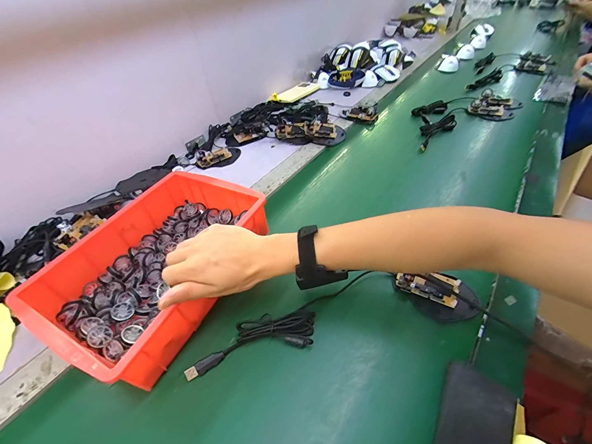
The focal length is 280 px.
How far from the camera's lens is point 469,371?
0.297 meters

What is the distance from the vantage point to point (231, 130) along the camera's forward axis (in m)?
0.747

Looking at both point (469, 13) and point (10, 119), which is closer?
point (10, 119)

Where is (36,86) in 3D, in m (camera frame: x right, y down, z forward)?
(-0.433, -0.225, 0.464)

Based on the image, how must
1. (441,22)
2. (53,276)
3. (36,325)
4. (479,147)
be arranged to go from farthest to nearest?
1. (441,22)
2. (479,147)
3. (53,276)
4. (36,325)

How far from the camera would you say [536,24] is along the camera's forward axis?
1.100 meters

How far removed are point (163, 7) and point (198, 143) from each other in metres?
0.276

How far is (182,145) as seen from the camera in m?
0.690

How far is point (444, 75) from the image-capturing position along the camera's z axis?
0.929 meters

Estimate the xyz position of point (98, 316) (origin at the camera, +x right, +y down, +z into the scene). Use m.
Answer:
(-0.256, 0.123, 0.362)

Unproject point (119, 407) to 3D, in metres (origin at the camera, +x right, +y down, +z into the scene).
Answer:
(-0.201, 0.210, 0.316)

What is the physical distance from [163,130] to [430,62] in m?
1.011

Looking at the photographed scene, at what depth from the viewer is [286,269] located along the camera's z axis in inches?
12.89

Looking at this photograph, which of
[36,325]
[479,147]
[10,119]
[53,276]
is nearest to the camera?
[36,325]

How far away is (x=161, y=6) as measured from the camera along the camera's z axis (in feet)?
1.783

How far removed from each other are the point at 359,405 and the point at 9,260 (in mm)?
586

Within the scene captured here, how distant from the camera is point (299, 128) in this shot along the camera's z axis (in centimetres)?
69.7

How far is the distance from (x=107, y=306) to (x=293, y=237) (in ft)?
0.904

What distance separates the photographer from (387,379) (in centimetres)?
32.5

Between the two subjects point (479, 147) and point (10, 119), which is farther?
point (479, 147)

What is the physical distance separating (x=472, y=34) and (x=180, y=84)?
1287 mm

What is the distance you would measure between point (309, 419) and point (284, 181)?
42.8 cm

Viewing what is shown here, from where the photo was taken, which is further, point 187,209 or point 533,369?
point 533,369
